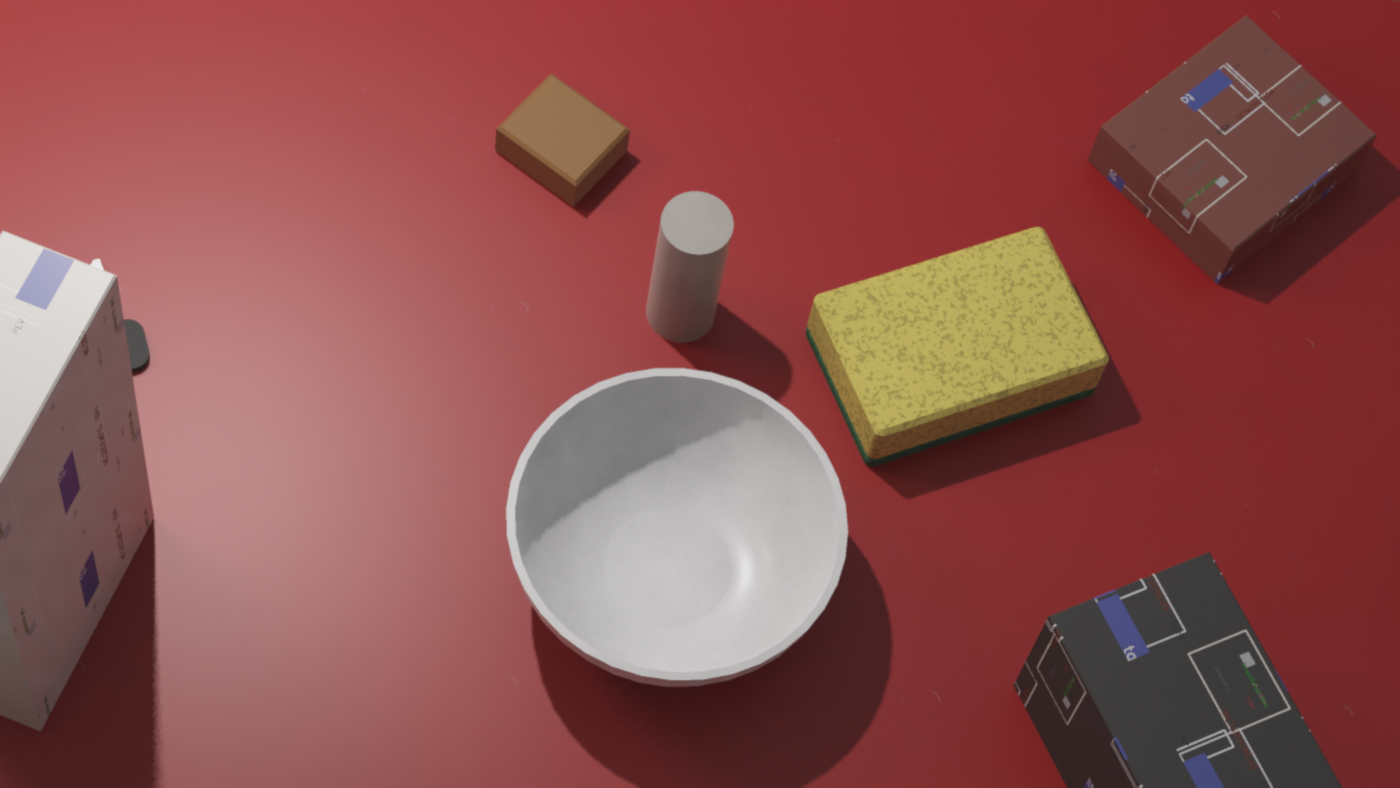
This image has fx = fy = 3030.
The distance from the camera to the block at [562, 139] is 117.9 cm.
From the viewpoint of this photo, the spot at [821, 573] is 109.2 cm away.
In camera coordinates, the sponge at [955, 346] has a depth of 114.1 cm.
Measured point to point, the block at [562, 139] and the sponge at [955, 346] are 17.5 cm apart.
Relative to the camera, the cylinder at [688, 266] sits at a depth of 111.1 cm.
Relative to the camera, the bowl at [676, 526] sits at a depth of 112.4 cm.
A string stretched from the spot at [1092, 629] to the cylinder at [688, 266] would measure 20.0 cm.
